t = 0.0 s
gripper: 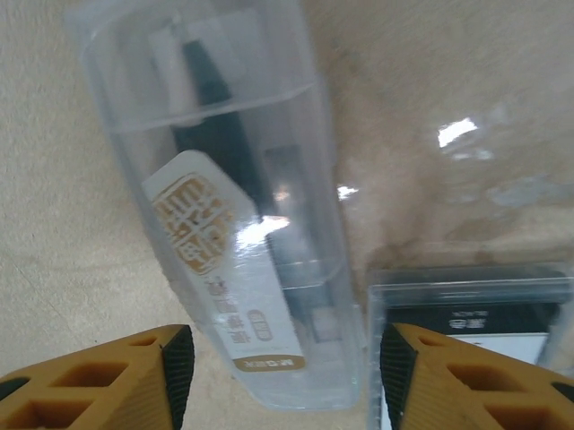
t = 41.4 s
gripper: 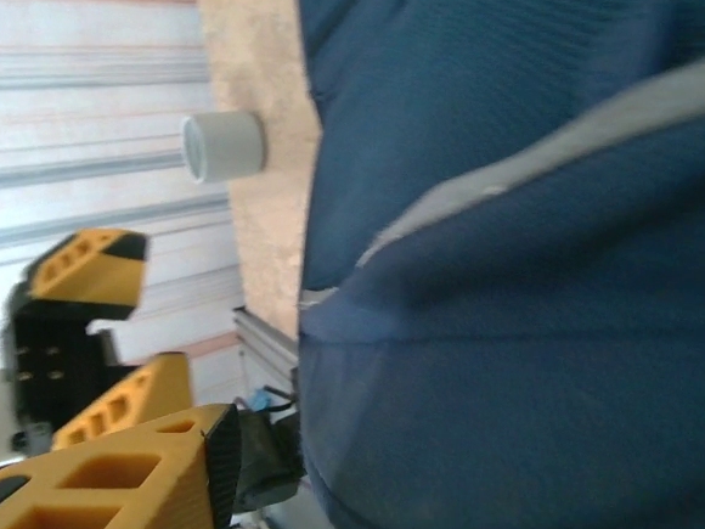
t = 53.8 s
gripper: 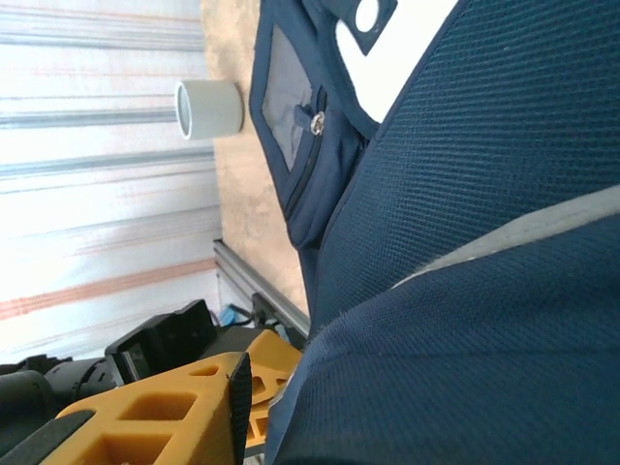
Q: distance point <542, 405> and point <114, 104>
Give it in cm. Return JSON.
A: {"estimate_cm": 71.3}
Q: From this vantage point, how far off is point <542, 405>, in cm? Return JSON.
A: {"estimate_cm": 6.2}
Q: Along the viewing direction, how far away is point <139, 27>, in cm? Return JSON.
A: {"estimate_cm": 60.7}
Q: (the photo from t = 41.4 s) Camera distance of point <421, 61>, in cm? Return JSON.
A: {"estimate_cm": 18.5}
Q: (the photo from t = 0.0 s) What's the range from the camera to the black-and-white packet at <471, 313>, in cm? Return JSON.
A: {"estimate_cm": 10.0}
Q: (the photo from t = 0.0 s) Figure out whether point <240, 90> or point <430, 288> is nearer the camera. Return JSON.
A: {"estimate": "point <240, 90>"}
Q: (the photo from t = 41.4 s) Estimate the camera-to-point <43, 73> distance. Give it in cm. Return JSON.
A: {"estimate_cm": 58.0}
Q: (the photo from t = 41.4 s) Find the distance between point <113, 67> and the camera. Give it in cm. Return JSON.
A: {"estimate_cm": 62.0}
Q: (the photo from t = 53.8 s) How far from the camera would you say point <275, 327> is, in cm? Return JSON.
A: {"estimate_cm": 56.3}
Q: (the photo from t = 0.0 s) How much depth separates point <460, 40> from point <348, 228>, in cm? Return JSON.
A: {"estimate_cm": 2.8}
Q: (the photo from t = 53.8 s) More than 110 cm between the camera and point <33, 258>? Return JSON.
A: {"estimate": false}
